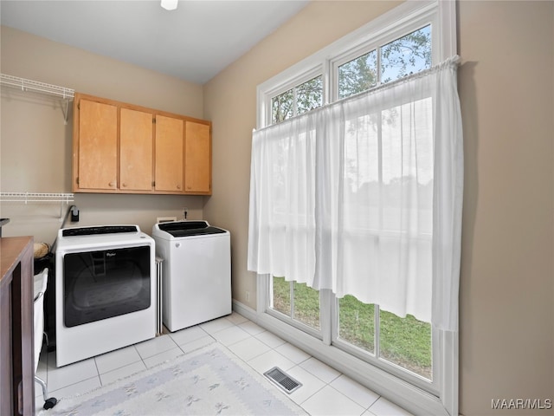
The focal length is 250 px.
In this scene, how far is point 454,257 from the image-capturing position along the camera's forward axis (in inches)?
51.4

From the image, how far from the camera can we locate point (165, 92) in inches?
129

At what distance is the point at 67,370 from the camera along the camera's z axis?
192cm

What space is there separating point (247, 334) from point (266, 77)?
8.34ft

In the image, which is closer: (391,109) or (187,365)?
(391,109)

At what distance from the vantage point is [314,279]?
195 centimetres

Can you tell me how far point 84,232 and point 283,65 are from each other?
2.50 meters

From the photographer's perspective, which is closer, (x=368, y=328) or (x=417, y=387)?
(x=417, y=387)

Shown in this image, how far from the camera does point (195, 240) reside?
2627 millimetres

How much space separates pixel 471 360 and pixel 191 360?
6.21 ft

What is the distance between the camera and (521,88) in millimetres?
1169

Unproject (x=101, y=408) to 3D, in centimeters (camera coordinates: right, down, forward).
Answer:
(-106, 122, 154)

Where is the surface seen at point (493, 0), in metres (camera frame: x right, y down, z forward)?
(1.05, -1.01, 1.23)

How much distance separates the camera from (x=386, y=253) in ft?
5.08

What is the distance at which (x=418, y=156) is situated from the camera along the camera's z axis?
142cm

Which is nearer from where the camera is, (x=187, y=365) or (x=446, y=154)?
(x=446, y=154)

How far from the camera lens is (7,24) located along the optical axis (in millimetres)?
2330

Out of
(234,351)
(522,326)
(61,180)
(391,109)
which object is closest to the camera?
(522,326)

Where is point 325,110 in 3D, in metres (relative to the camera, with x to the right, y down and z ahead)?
(0.36, -0.72, 1.88)

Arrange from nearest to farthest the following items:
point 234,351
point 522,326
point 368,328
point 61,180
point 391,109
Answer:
point 522,326
point 391,109
point 368,328
point 234,351
point 61,180

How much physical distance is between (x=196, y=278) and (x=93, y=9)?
2576mm

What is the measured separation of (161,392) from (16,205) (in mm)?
2190

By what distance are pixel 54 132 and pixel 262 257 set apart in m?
2.45
